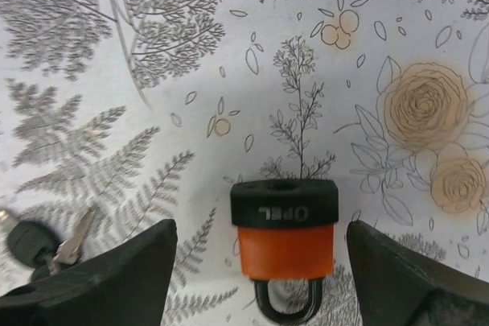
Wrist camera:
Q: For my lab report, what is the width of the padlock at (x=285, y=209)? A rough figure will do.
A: 4 centimetres
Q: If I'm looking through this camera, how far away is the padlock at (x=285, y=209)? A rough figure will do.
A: 14 centimetres
